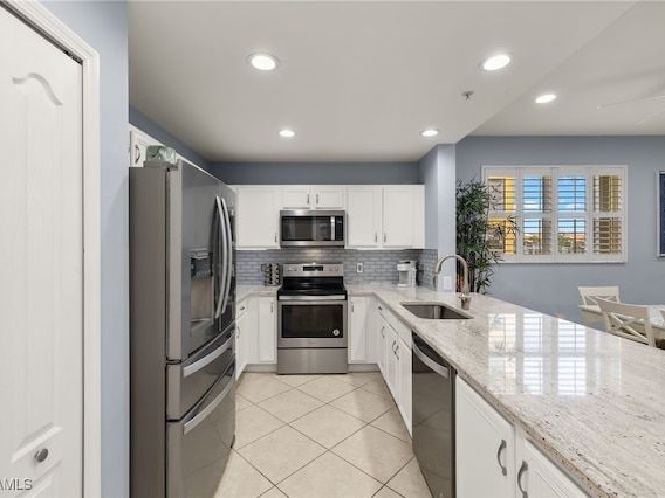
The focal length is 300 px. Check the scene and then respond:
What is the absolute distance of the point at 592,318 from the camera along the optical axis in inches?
127

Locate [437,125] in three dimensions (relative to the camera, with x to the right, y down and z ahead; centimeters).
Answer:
(95, -113, 280)

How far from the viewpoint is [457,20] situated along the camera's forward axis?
1.45 meters

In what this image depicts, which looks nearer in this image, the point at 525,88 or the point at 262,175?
the point at 525,88

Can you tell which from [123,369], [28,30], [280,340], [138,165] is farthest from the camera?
[280,340]

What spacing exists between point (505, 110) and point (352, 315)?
2.73m

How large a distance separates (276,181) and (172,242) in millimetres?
2939

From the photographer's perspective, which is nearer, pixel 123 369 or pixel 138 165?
pixel 123 369

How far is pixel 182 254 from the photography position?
4.43 feet

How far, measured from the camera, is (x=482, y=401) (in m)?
1.14

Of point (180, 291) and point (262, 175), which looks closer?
point (180, 291)

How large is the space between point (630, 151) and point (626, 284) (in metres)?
1.74

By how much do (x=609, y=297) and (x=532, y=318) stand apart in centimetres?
246

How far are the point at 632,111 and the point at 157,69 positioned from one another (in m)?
4.47

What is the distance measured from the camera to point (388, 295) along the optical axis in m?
3.23

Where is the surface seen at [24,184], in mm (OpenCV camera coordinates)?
(-888, -187, 855)

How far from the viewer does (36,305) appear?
2.94ft

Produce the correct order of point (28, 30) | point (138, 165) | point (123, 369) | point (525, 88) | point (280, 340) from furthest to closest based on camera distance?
point (280, 340), point (525, 88), point (138, 165), point (123, 369), point (28, 30)

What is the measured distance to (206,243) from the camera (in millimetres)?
1578

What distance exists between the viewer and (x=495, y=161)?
4.03 meters

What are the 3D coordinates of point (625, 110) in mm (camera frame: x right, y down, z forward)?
(3037, -1440, 3241)

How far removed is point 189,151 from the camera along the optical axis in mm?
3435

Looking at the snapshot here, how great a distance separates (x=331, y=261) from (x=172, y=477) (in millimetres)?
2977
